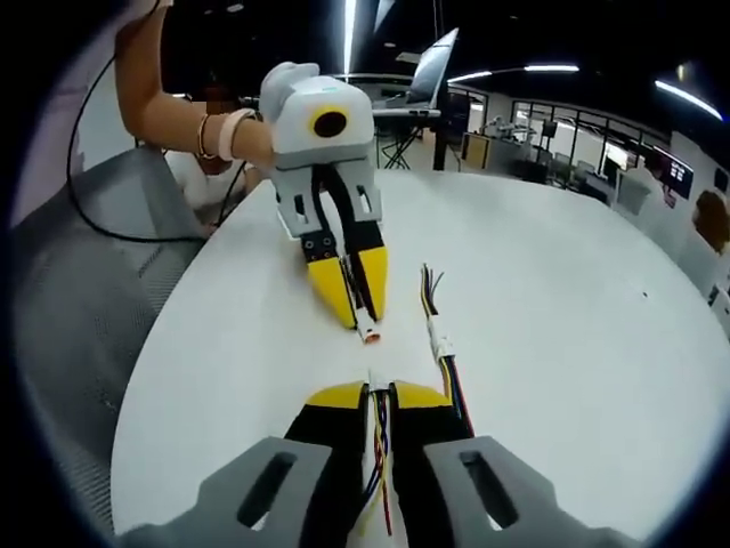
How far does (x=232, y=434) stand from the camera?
0.312ft

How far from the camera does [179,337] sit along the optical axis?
0.142 m

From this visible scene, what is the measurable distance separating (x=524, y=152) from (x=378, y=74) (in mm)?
3652

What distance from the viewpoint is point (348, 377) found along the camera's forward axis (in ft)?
0.432

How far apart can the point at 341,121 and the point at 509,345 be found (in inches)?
7.63

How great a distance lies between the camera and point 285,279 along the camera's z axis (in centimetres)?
20.3

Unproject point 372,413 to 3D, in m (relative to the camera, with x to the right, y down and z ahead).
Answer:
(0.000, 0.071, 0.112)

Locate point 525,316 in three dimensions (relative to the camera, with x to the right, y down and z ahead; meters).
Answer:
(0.125, 0.031, 0.168)

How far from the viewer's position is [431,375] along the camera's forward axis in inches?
5.22

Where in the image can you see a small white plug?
[372, 378]

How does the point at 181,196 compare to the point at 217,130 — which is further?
the point at 181,196

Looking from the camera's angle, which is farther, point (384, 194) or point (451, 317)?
point (384, 194)

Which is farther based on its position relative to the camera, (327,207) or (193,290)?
(327,207)

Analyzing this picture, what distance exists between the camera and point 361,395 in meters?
0.098

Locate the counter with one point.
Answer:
[570, 331]

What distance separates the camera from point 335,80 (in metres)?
0.129

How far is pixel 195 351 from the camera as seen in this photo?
0.135 meters

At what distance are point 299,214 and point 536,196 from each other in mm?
549

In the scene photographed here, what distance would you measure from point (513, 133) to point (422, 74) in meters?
4.444
